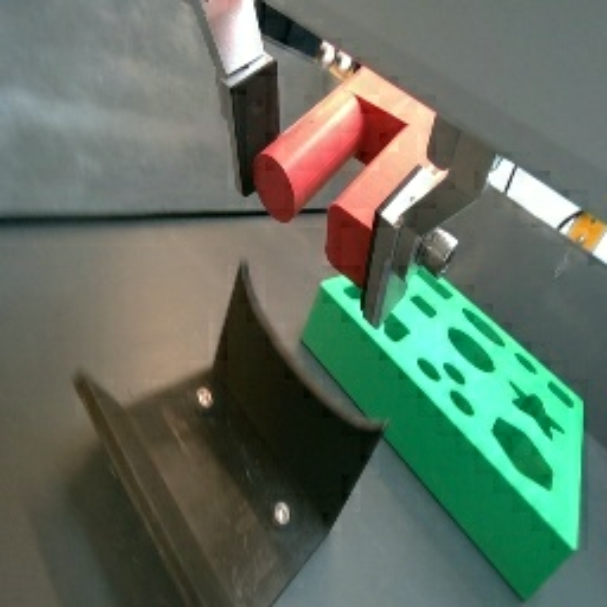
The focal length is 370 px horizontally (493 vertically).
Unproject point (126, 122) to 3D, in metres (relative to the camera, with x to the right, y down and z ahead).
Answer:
(-0.172, -0.138, 0.372)

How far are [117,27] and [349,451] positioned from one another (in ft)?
1.280

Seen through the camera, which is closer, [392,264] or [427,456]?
[392,264]

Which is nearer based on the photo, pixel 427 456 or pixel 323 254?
pixel 427 456

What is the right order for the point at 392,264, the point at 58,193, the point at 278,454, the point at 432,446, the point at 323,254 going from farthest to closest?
1. the point at 323,254
2. the point at 58,193
3. the point at 432,446
4. the point at 278,454
5. the point at 392,264

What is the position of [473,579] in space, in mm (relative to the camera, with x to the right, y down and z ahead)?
(122, 143, 253)

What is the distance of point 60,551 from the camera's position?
0.168 meters

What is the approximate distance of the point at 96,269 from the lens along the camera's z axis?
0.302 meters

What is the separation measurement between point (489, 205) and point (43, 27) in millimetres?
562

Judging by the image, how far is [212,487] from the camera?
0.211 m

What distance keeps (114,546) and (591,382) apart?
562mm

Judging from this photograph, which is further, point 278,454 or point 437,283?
point 437,283

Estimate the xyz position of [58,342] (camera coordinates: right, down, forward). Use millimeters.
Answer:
(-156, 19, 240)

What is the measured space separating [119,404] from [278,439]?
0.098 metres

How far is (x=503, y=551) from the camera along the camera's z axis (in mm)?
262

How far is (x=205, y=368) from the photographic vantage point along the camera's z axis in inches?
10.56

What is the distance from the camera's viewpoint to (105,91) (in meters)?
0.360

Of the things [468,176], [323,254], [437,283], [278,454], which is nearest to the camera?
[468,176]

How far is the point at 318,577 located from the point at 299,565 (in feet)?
0.052

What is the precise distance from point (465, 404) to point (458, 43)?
284 millimetres

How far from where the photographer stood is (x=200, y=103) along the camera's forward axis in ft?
1.474

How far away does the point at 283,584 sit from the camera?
19.2 centimetres

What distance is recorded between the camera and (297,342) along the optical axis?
0.351 meters
